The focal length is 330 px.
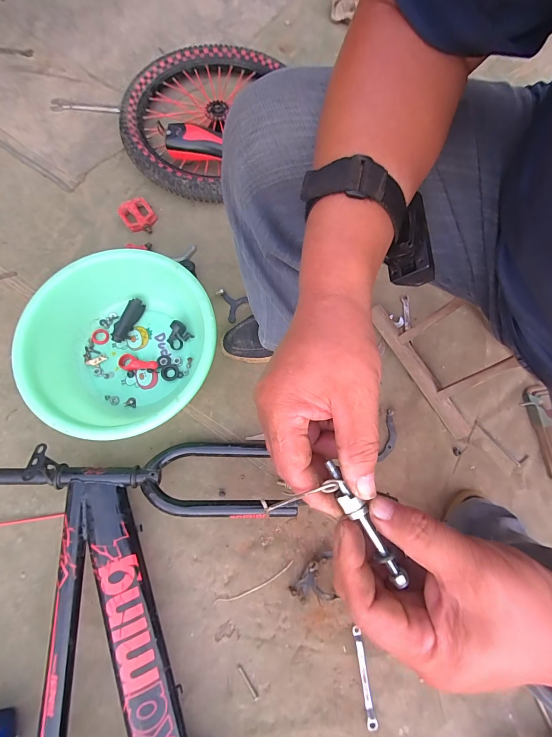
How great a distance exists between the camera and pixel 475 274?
1.121ft

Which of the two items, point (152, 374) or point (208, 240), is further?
point (208, 240)

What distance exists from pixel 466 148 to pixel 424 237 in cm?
11.1

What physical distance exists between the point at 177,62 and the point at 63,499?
3.578 ft

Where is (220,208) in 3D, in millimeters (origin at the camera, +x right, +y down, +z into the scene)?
(-141, -404, 823)

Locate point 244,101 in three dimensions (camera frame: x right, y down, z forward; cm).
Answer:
(-2.7, -22.7, 27.6)

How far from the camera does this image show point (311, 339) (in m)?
0.195

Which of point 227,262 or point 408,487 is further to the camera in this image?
point 227,262

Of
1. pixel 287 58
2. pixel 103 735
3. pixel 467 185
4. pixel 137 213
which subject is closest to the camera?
pixel 467 185

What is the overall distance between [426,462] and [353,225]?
0.586 meters

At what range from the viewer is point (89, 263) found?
24.30 inches

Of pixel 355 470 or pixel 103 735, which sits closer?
pixel 355 470

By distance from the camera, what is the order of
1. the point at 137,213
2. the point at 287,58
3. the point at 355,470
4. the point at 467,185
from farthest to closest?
the point at 287,58 → the point at 137,213 → the point at 467,185 → the point at 355,470

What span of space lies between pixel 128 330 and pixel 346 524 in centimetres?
63.7

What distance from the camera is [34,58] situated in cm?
93.1

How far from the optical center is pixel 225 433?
667mm

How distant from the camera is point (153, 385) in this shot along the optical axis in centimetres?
68.7

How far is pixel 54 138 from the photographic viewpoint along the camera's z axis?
86.1 centimetres

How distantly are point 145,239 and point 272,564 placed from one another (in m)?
0.756

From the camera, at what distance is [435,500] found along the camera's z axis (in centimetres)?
64.5

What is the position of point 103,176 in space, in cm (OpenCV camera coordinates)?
(-44.7, -49.6, 83.8)

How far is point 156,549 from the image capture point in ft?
1.977

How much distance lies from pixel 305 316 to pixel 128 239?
743 millimetres
